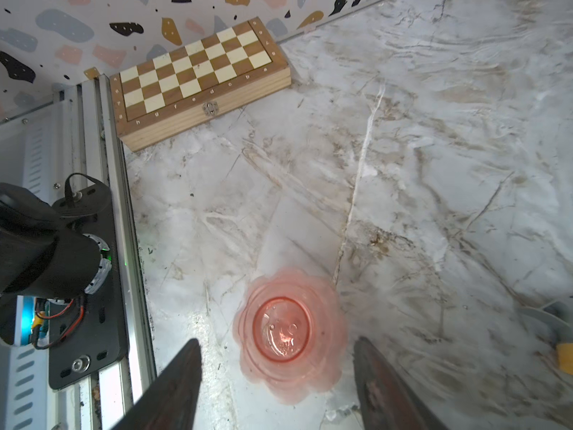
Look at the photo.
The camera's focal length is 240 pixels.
So how far away from us is the chessboard box at (199, 74) in this picture, in millimeters?

Approx. 329 mm.

So how far away from us is pixel (273, 126) in this picture, in millimeters?

Approx. 321 mm.

So how far away from us is pixel (243, 107) in this picture, in millimeters?

Approx. 339 mm.

So how far away from us is pixel (557, 395) in this picture, in millimeters?

Approx. 195 mm.

So how far away from us is pixel (413, 91) in this picture, in millimeters?

Approx. 325 mm.

So how far away from us is pixel (254, 79) in this picture, in millimeters?

Approx. 318 mm.

